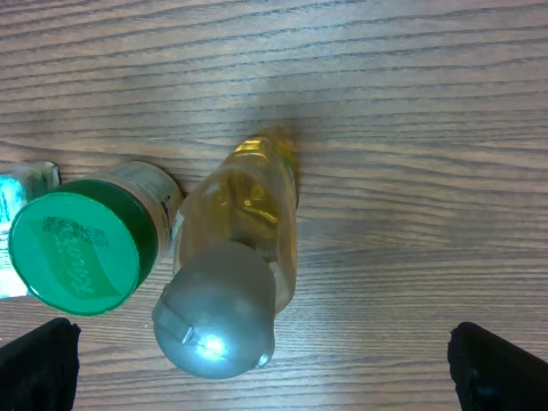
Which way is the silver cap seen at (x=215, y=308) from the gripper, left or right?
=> left
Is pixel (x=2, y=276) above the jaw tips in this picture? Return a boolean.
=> true
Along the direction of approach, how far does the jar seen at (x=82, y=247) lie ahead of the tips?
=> around 7.9 cm
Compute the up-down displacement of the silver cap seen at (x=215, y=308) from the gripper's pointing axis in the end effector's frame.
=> 1.2 cm up
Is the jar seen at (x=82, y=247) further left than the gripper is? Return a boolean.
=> true
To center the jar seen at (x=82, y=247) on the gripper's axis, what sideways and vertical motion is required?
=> 9.1 cm left and 2.1 cm down
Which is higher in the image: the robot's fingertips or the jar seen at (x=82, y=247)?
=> the jar seen at (x=82, y=247)
